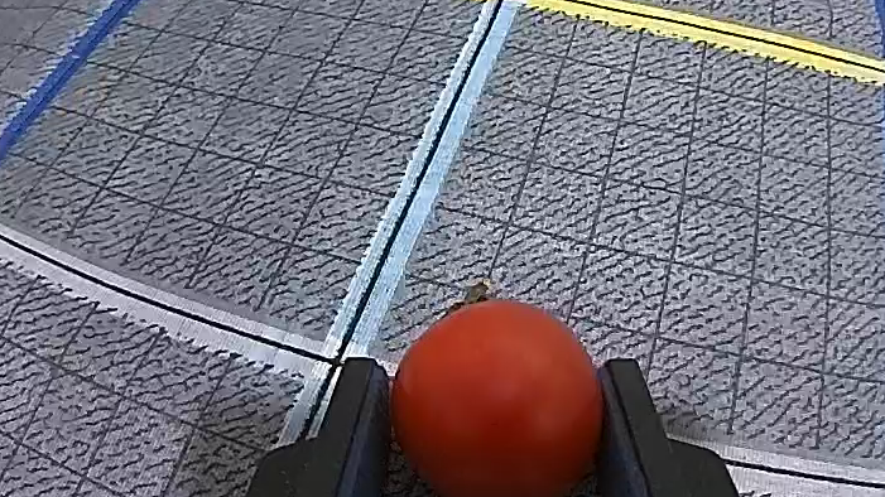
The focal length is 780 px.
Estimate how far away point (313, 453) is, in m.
0.091
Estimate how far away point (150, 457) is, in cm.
12.0
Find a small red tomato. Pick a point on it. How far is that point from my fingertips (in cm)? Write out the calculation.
Where the fingertips would meet: pixel (492, 400), depth ≈ 12.9 cm
Small red tomato: pixel (494, 391), depth ≈ 10.1 cm
Forward = object depth - fingertip depth = 10.1 - 12.9 = -2.8 cm
Right of the fingertips ≈ 0.0 cm
Down from the fingertips ≈ -0.9 cm
Total distance = √(forward² + right² + down²) = √((-2.8)² + 0.0² + (-0.9)²) = 2.9 cm
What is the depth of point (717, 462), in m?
0.093
